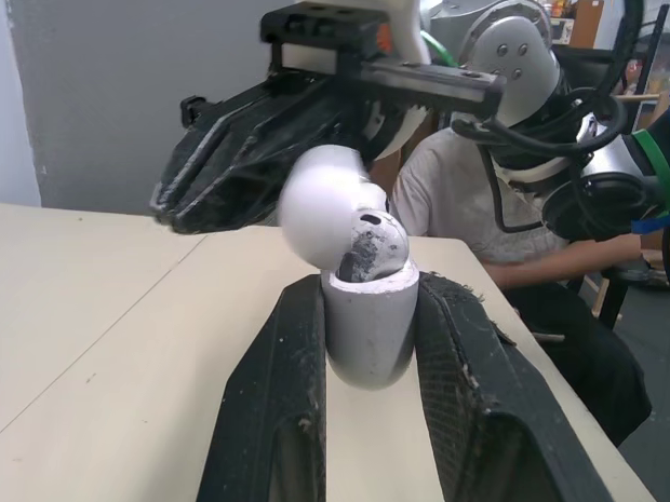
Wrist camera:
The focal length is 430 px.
what is distance of the seated person at x=447, y=199 to the camera
Report lengths in cm.
=> 91.9 cm
Kindly provide the distance between the spot at x=347, y=173 and the seated person at x=447, y=199. Report lengths in cm.
=> 87.1 cm
Distance of the spot at x=378, y=46 from the lens, in cm?
=> 13.5 cm
For this photo, is the spot at x=347, y=173 or the spot at x=497, y=155 closer to the camera?
=> The spot at x=347, y=173
Distance of the spot at x=199, y=181 from the lens, in cm?
=> 8.9 cm
How far is the spot at x=466, y=84 from where the picture was taken, in cm?
=> 12.3 cm
Given the spot at x=95, y=361 and the spot at x=584, y=209, return the one farther from the camera.
=> The spot at x=95, y=361
